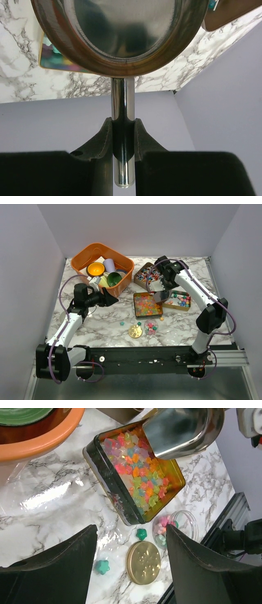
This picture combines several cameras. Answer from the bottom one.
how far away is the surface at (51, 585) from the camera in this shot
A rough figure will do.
The surface at (51, 585) has a depth from the camera of 7 cm.
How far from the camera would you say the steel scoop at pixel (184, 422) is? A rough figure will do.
The steel scoop at pixel (184, 422) has a depth from the camera of 36 cm.
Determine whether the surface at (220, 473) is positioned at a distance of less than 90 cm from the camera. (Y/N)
Y
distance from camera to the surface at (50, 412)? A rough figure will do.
From where the picture was taken, the surface at (50, 412) is about 17 cm away.
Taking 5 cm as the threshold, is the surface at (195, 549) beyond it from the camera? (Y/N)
Y
